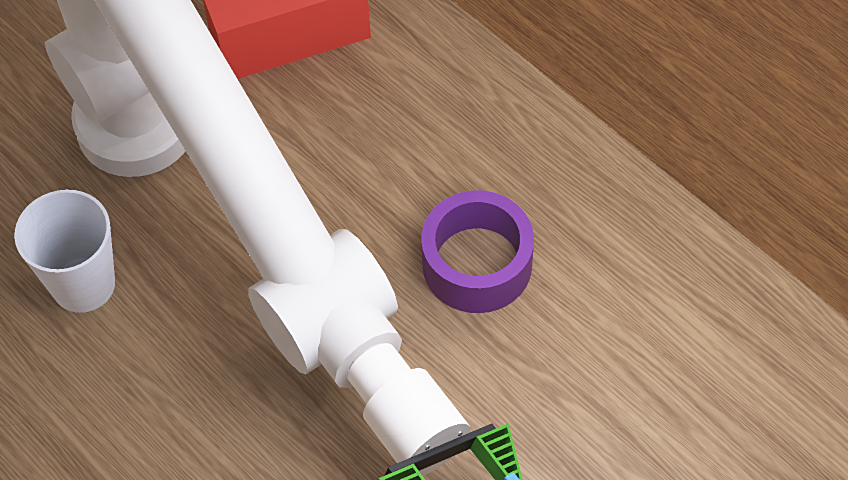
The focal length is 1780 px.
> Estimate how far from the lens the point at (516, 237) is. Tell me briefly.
Its depth is about 5.3ft.
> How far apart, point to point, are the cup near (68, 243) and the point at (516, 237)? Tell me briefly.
It's about 1.3ft.
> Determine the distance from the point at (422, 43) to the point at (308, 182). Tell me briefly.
Roughly 0.6ft.
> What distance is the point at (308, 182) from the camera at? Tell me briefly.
Depth: 5.5ft.
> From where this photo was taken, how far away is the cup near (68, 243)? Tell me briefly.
The depth is 5.3ft.
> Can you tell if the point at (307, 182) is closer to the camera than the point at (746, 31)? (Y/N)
Y
